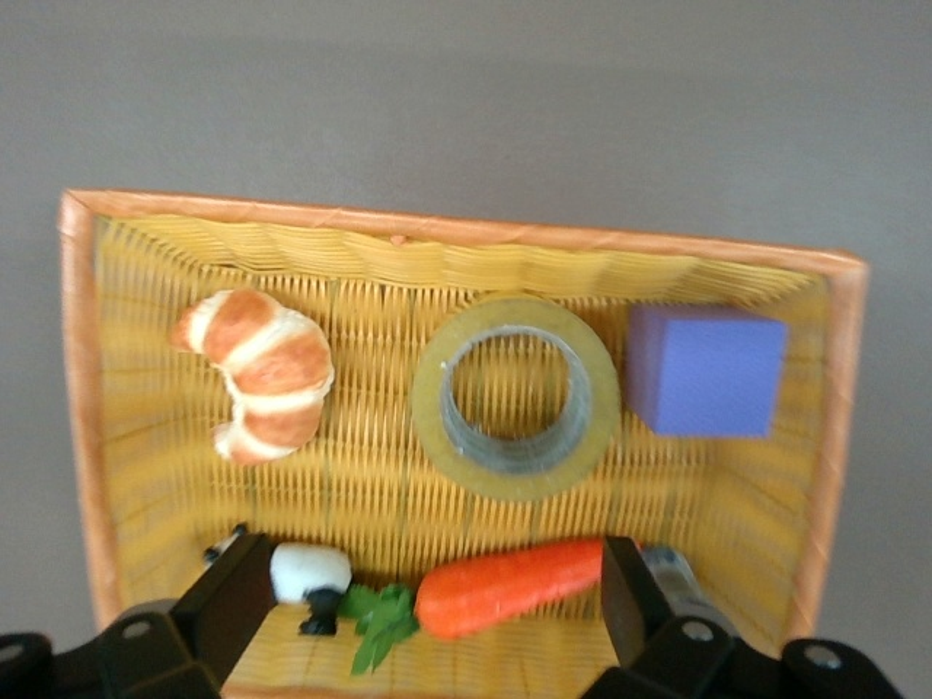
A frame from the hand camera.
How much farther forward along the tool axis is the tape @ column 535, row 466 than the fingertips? 15.2 cm.
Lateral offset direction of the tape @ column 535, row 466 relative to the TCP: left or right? Right.
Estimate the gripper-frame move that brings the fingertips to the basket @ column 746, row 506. Right 17.7 cm, down 4.4 cm, forward 17.2 cm.
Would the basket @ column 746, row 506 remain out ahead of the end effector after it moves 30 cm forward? No.
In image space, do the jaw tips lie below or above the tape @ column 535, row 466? Below.
